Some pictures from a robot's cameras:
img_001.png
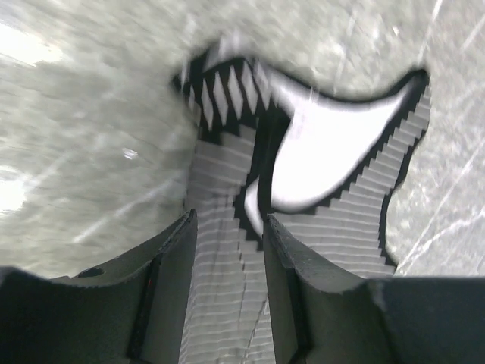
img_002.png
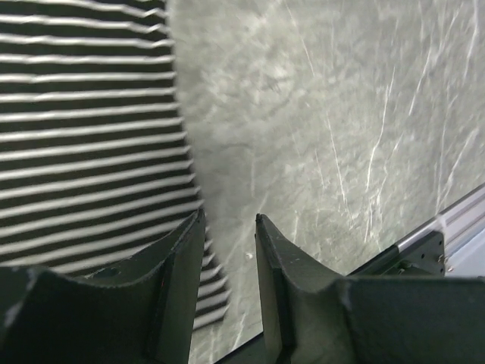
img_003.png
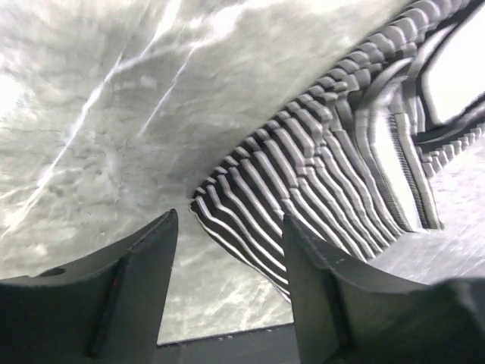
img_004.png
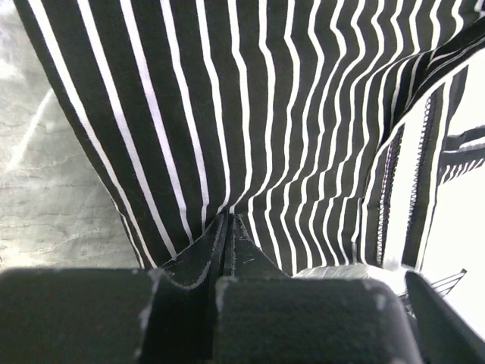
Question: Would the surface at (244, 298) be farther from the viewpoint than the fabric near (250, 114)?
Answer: Nope.

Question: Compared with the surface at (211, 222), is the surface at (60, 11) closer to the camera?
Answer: Yep.

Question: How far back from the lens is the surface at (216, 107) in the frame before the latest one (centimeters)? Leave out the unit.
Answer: 18

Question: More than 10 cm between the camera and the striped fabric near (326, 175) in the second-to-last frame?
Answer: Yep.

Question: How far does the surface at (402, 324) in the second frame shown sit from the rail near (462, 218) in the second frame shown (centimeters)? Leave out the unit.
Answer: 49

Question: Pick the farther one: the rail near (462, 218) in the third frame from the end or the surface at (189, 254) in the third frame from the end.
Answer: rail near (462, 218) in the third frame from the end

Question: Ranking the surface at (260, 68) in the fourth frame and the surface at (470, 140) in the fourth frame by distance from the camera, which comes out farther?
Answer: surface at (470, 140) in the fourth frame

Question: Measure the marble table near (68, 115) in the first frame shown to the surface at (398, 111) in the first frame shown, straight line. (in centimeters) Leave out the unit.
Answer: 29

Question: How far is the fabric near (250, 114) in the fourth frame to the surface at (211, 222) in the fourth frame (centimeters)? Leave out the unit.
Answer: 5

